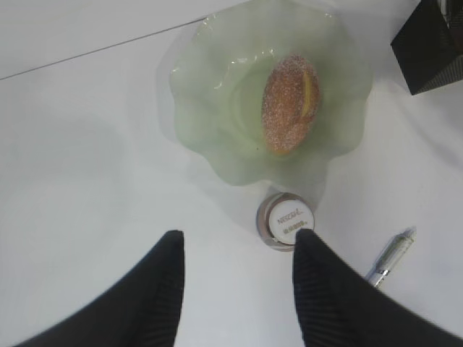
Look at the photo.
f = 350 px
Input: From the tips of the fingers, how far forward along the approach axis is the pen holder seen at (x=427, y=45) (mm)?
Output: approx. 285 mm
Input: Which way to the pen holder seen at (x=427, y=45) from the tool tip, left or right?
Output: right
